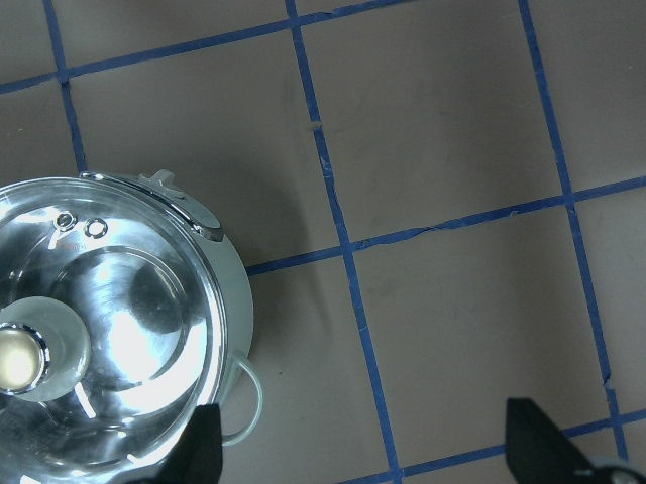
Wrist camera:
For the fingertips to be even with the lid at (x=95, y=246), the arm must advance twenty-four centimetres.
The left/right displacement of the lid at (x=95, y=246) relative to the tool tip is twenty-one centimetres to the left.
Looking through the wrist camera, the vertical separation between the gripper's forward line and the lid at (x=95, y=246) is three centimetres up.
